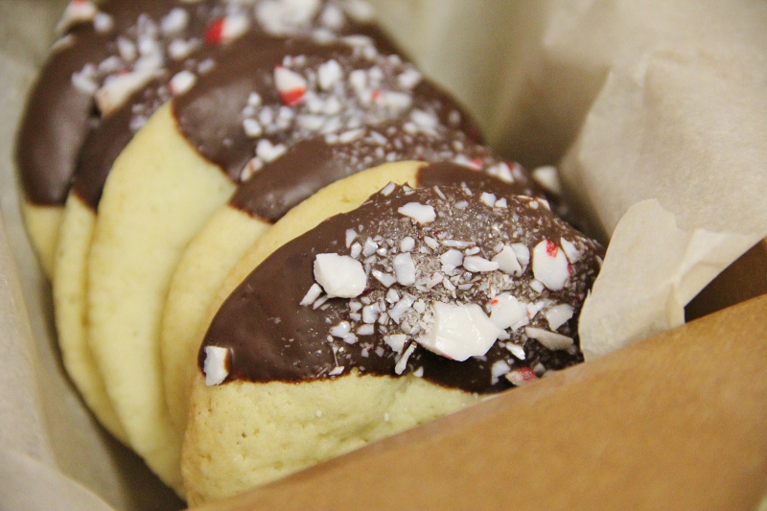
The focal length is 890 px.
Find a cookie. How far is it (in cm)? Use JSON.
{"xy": [191, 194], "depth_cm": 15.1}
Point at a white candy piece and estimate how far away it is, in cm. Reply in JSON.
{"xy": [460, 332], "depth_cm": 12.3}
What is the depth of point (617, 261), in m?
0.126
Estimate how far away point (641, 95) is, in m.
0.150
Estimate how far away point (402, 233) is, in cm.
12.4
